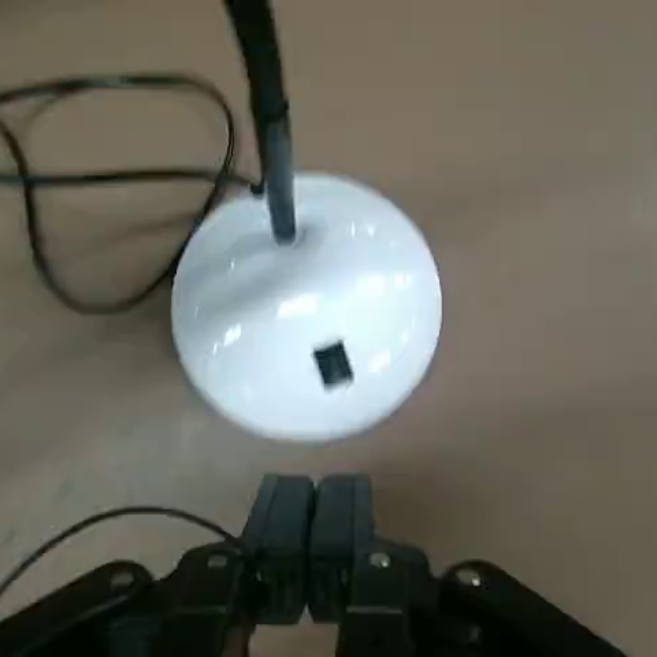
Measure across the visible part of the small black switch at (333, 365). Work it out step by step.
Physical size ≈ 1.9 cm
Endpoints: (327, 345), (340, 384)
Size in the image = √((340 − 327)² + (384 − 345)²) = 41 px
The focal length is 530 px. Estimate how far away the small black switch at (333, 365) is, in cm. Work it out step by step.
Distance = focal length × physical size / size in the image = 530 × 1.9 / 41 = 24.6 cm
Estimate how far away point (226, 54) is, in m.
0.302
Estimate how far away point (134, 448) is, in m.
0.265
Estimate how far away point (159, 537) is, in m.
0.259
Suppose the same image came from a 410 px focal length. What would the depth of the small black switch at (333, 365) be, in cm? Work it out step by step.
Distance = focal length × physical size / size in the image = 410 × 1.9 / 41 = 19.0 cm
